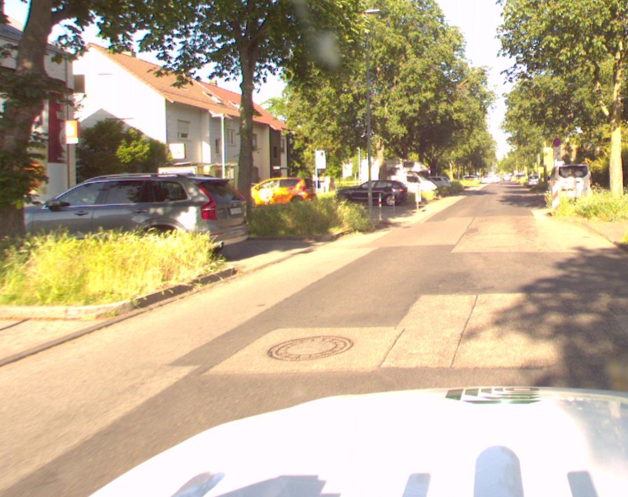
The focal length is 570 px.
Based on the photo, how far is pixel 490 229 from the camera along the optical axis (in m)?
15.9

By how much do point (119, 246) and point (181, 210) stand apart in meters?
3.04

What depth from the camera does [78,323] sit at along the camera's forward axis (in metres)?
7.85

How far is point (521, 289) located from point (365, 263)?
3.82 m

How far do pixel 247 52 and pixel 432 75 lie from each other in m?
16.6

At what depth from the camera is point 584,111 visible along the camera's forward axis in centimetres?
3331

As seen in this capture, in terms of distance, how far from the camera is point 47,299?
337 inches

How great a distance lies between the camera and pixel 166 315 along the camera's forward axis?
7.87 meters

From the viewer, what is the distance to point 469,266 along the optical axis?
949cm

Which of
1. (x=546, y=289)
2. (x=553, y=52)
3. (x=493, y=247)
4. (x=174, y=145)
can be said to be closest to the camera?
(x=546, y=289)

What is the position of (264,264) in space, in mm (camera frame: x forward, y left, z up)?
(11895, 807, -269)

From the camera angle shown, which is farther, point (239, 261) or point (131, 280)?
point (239, 261)

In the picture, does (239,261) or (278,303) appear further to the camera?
(239,261)

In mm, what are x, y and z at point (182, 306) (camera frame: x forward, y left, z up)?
(8368, 1548, -693)

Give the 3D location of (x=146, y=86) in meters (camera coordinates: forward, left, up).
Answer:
(39.50, 9.93, 10.19)

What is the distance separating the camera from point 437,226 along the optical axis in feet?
58.0

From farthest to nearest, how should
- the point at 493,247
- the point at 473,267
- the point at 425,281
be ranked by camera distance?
the point at 493,247, the point at 473,267, the point at 425,281

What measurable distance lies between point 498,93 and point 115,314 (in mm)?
28318

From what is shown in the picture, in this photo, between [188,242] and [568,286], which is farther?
[188,242]

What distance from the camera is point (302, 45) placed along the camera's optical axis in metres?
17.0

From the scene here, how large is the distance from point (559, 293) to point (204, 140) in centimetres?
3953

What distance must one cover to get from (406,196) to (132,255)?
2397 cm

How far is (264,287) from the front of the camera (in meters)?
9.15
